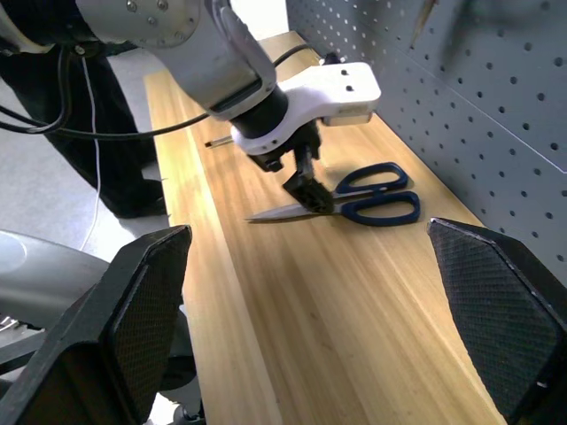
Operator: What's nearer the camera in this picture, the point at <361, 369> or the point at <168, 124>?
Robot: The point at <361, 369>
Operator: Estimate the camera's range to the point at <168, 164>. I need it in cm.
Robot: 44.6 centimeters
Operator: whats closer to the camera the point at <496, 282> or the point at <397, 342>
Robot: The point at <496, 282>
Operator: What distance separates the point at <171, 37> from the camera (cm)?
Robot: 20.9 centimeters
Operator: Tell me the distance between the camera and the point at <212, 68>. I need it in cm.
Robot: 22.6 centimeters
